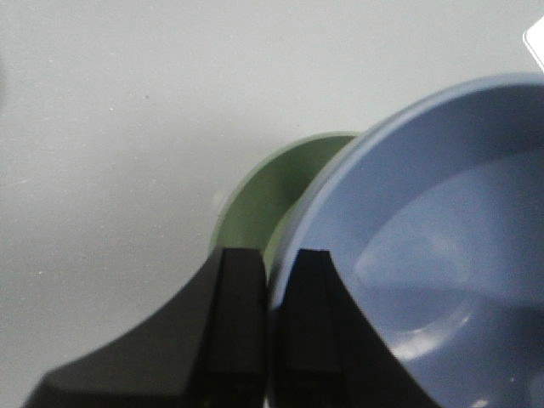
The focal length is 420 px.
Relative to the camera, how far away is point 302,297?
0.093 metres

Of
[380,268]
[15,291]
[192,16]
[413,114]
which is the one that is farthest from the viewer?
[192,16]

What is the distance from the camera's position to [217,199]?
0.248 meters

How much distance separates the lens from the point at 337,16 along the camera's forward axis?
0.873 ft

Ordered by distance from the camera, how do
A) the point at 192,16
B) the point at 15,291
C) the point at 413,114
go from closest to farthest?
1. the point at 413,114
2. the point at 15,291
3. the point at 192,16

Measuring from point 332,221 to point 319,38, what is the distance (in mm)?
157

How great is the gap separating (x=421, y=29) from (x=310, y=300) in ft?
0.792

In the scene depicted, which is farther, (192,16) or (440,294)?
(192,16)

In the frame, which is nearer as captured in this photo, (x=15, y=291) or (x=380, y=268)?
(x=380, y=268)

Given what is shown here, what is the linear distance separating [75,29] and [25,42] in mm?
27

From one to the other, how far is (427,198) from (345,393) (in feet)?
0.344

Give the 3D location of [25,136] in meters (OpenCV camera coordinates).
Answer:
(-0.135, -0.027, 0.230)

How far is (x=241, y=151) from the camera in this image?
251 millimetres

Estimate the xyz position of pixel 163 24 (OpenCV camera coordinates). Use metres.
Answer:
(-0.064, -0.094, 0.246)

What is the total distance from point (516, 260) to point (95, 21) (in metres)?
0.243

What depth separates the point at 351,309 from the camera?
9.0 centimetres

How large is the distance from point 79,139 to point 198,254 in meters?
0.093

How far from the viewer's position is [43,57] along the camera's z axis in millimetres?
234

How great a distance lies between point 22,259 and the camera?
0.228m

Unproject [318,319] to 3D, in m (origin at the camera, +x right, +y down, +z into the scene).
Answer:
(0.009, 0.027, 0.086)

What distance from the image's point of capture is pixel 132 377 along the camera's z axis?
0.200ft

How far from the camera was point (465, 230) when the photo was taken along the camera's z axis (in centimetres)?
16.1

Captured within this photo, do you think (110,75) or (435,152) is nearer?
(435,152)
